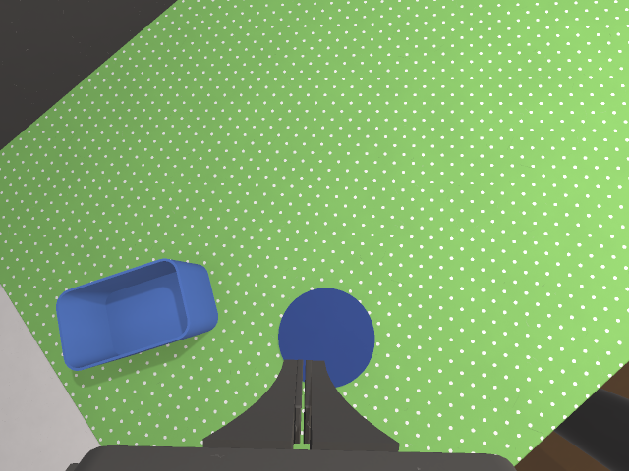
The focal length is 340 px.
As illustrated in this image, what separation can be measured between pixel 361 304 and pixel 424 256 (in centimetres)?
8.7

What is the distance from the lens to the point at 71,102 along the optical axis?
456 millimetres

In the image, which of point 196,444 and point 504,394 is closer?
point 504,394

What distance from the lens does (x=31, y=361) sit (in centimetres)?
112.2

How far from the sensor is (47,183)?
43.9 cm

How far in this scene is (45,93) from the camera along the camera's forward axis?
484mm

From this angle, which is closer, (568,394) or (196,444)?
(568,394)

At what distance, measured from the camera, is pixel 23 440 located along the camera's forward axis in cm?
108.2

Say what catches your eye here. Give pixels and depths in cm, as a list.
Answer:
- bin [135, 312]: 39.4 cm
- coaster [328, 334]: 36.5 cm

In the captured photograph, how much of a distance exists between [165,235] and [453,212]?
33.6 cm

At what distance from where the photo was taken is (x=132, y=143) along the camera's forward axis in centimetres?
43.5

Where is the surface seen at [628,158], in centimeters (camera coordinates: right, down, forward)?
(33.7, -8.3, 36.4)

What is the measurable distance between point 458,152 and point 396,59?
0.456ft

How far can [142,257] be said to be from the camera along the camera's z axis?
40.8 cm

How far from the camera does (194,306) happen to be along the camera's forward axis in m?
0.335

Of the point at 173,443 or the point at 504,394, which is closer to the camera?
the point at 504,394

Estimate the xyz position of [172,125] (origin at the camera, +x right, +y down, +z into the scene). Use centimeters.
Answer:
(-18.1, -14.1, 43.3)

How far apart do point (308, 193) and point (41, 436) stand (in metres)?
1.293
